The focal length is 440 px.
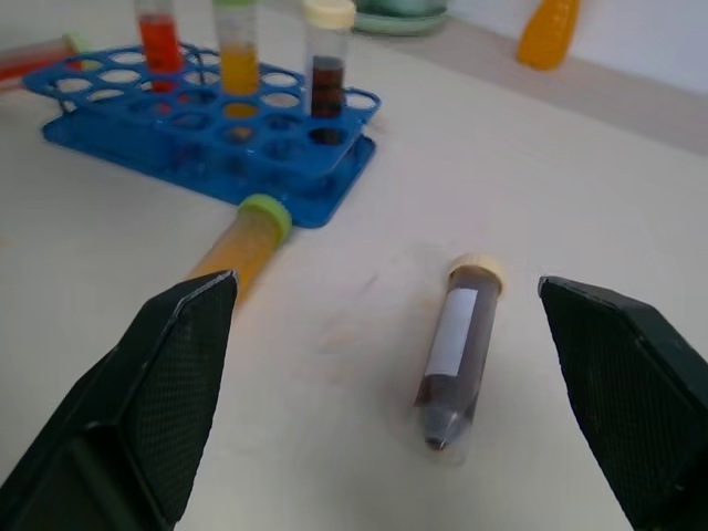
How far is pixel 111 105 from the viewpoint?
1.060ft

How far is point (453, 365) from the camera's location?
21.4 cm

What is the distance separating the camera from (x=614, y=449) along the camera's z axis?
0.07 meters

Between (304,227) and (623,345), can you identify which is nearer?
(623,345)

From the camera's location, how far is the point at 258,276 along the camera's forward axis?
0.900 feet

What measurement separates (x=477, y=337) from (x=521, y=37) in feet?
1.73

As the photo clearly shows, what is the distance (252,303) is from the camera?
26.1cm

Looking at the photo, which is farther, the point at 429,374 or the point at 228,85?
the point at 228,85

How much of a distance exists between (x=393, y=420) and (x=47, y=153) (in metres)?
0.33

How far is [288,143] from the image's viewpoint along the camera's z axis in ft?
1.02

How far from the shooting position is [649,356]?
0.215 ft

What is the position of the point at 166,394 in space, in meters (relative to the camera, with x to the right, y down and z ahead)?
(-0.027, 0.019, 0.065)

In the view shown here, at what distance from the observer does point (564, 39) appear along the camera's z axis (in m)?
0.57

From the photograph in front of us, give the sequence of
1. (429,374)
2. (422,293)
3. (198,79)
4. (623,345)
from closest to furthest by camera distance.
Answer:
(623,345) < (429,374) < (422,293) < (198,79)

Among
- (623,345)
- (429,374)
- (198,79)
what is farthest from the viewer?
(198,79)

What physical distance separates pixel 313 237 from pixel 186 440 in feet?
0.78

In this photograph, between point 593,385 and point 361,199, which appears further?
point 361,199

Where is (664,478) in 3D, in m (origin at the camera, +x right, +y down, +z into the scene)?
(0.046, 0.031, 0.062)

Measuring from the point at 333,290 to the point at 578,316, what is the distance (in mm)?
196

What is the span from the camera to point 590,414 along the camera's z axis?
8.1 cm

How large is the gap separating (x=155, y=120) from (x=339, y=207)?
0.15 m

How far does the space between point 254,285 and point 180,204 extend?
96 millimetres

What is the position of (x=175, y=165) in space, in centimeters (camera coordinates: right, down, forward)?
(-13.1, -7.6, 33.1)
